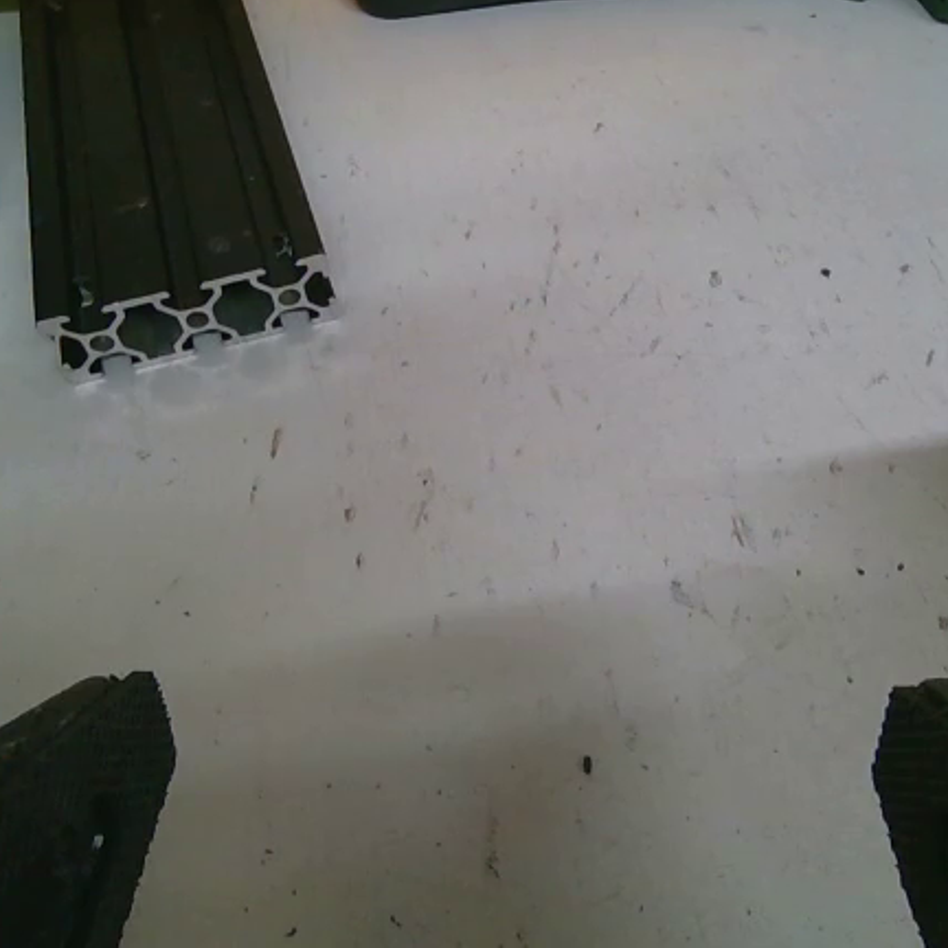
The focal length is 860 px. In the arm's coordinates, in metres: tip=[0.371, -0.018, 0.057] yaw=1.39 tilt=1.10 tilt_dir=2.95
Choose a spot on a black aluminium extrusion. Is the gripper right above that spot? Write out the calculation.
Black aluminium extrusion: at (163, 159)
Where the gripper would land: (530, 834)
Error right in the image ≈ -0.087 m
Error up in the image ≈ 0.142 m
Image right, in the arm's axes = (cos(yaw), sin(yaw)) = (cos(1.39), sin(1.39)) = (0.180, 0.984)
Image up, in the arm's axes = (-sin(yaw), cos(yaw)) = (-0.984, 0.180)
Move = error right × image right + error up × image up = -0.087 × (0.180, 0.984) + 0.142 × (-0.984, 0.180) = (-0.155, -0.060) m
New position = tip + move = (0.371, -0.018) + (-0.155, -0.060) = (0.216, -0.078) m
Length of the move = √((-0.155)² + (-0.060)²) = 0.166 m
Lined up (within 0.02 m)? 0.166 ≥ 0.02, so no
